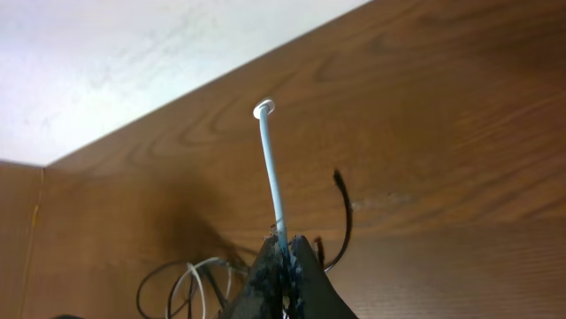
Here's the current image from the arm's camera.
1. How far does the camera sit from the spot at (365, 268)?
Around 37.2 centimetres.
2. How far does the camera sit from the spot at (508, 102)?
Around 32.5 centimetres.
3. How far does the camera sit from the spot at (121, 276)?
Around 64.1 centimetres.
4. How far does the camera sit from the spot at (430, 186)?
Around 35.1 centimetres.
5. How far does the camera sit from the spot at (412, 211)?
Around 35.6 centimetres.
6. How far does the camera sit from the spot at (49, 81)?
Around 56.1 centimetres.
